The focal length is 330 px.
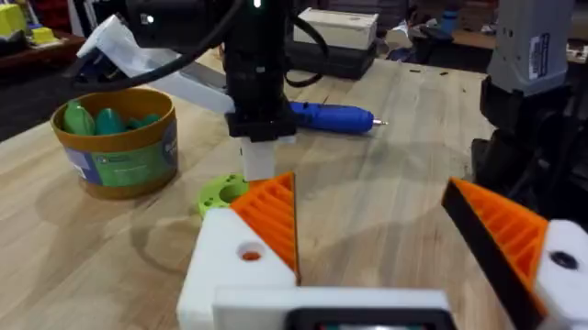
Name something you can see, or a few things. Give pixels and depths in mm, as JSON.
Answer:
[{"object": "gold-brown bucket", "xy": [116, 146], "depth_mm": 371}]

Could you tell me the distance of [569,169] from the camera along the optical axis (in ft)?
1.21

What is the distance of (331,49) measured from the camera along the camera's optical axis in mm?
794

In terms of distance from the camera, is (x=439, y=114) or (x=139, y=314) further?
(x=439, y=114)

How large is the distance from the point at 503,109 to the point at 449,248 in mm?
178

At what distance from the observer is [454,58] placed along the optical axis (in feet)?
5.25

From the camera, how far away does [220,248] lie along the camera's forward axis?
0.14m

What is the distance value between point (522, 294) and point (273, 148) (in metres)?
0.23

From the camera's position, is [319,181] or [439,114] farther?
[439,114]

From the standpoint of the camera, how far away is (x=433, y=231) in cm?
39.6

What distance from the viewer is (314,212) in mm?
417

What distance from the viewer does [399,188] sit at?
1.514 feet

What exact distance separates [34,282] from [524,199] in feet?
1.76

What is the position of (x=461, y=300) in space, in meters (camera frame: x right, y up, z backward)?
(0.164, -0.127, -0.322)

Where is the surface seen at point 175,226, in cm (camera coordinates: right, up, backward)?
(-13.4, -6.8, -39.0)

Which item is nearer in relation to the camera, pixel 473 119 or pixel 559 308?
pixel 559 308

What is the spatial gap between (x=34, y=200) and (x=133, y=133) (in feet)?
0.57

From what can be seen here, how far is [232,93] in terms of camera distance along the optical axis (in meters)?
0.30
